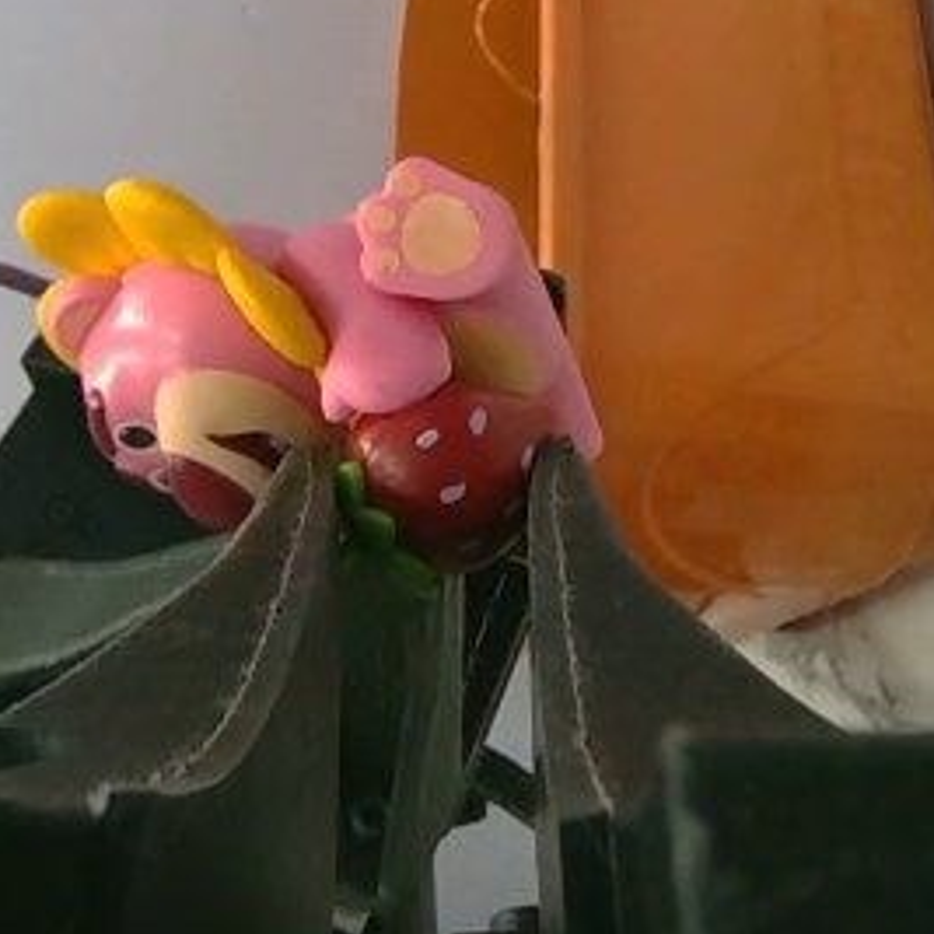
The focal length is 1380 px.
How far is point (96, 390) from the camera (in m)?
0.149
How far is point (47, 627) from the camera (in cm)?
19.9
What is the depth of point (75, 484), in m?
0.238
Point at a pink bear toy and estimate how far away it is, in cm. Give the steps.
Pixel: (225, 344)
Endpoints: (81, 372), (541, 281)
Apparent span = sqrt((541 - 81)^2 + (372 - 281)^2) = 469 px
Real span ≈ 5.1 cm
Distance from the camera = focal length * real span / apparent span = 1380 * 5.1 / 469 = 15.0 cm
